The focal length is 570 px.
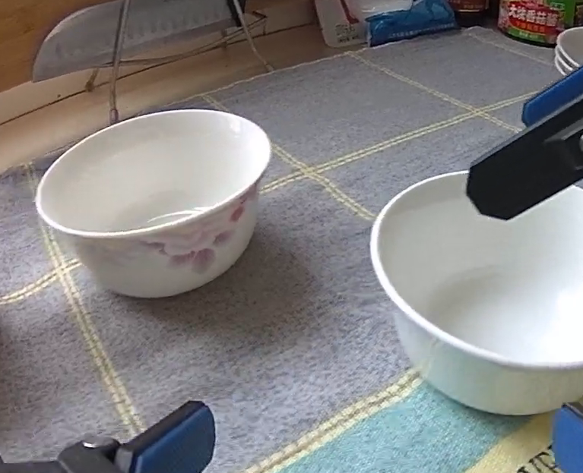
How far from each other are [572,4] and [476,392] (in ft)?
1.624

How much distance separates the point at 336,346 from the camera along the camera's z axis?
0.756ft

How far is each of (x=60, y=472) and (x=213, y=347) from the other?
0.138m

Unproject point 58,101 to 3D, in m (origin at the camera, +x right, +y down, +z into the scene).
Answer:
(-0.220, -0.126, 0.489)

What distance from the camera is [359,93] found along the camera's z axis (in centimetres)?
43.8

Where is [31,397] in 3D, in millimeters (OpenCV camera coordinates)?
(-113, 66, 219)

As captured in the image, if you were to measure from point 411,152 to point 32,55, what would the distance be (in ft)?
0.950

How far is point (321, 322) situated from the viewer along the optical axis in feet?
0.794

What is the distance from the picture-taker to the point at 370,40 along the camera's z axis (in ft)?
1.729

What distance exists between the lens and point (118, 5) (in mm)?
408

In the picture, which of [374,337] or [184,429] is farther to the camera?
[374,337]

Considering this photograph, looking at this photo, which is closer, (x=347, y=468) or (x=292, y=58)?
(x=347, y=468)

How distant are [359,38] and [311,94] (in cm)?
15.0

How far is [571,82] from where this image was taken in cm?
20.9

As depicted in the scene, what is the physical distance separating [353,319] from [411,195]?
2.34 inches

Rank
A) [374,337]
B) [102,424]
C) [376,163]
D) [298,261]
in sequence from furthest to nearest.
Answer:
1. [376,163]
2. [298,261]
3. [374,337]
4. [102,424]

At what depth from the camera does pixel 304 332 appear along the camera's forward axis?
0.238m

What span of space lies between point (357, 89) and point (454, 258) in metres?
0.244

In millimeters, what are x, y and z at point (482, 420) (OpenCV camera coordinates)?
(69, 68, 193)

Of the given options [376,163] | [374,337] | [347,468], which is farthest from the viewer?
[376,163]

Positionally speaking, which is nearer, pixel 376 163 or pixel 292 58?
pixel 376 163

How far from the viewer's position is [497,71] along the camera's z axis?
1.537ft

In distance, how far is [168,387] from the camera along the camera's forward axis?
0.717ft
